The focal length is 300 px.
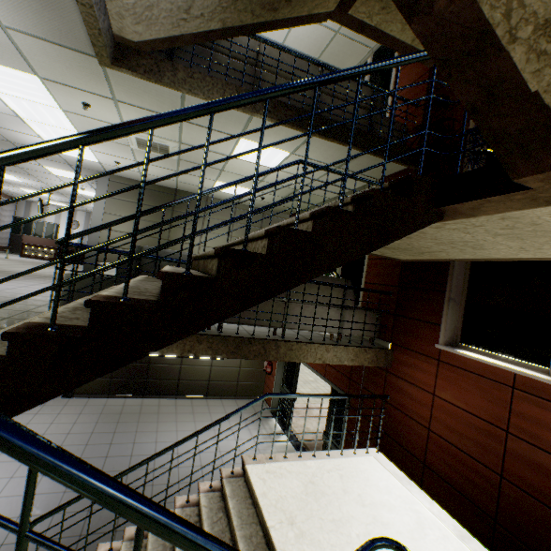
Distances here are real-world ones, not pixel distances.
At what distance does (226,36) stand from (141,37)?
3.84 ft

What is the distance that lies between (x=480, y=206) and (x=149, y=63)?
4128 millimetres

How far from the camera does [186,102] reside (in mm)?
4388

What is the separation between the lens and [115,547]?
3.89m

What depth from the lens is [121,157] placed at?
24.2ft

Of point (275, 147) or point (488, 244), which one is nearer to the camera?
point (488, 244)

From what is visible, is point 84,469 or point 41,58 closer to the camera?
point 84,469

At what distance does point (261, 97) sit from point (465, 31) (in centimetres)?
99

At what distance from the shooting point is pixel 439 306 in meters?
4.46

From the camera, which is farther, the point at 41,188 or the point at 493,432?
the point at 41,188

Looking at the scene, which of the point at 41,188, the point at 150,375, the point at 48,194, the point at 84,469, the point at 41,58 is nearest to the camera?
the point at 84,469

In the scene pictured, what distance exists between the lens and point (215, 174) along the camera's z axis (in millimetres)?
7586

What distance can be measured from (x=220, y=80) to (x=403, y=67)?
13.7 feet

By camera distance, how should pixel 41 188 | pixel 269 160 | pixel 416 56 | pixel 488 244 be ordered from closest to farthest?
pixel 416 56 → pixel 488 244 → pixel 269 160 → pixel 41 188

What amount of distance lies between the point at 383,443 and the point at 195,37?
6.75m

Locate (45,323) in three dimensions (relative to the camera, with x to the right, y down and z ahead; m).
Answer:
(-1.16, 0.24, 1.51)

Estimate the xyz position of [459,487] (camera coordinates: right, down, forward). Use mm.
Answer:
(2322, 2674, 3827)

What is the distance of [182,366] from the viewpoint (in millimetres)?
9968

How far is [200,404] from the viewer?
981 centimetres

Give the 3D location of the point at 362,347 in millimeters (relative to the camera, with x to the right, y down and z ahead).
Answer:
(1450, 1197, 5045)

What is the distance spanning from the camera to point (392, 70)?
6.68 m

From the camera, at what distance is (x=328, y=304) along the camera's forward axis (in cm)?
506

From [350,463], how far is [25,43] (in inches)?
284
